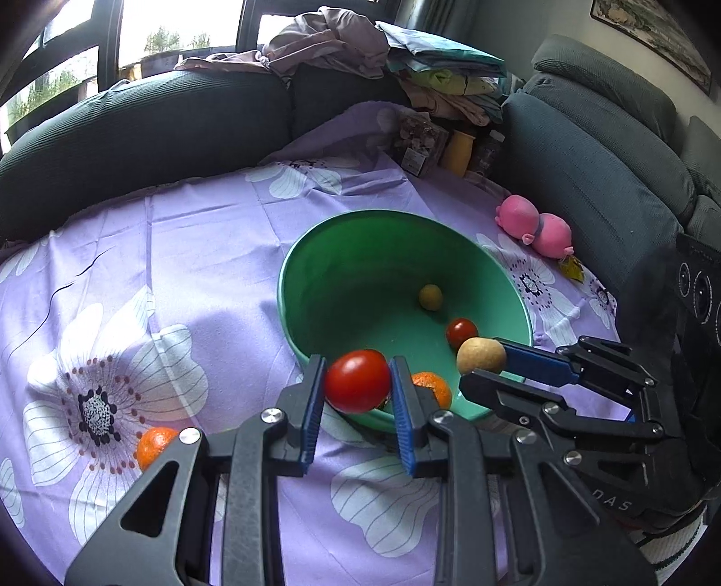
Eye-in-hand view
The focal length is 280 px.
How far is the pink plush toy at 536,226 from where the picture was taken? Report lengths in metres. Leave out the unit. 0.447
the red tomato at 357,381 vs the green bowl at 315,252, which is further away green bowl
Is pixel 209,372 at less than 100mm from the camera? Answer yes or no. No.
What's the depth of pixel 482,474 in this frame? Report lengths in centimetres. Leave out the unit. 5.2
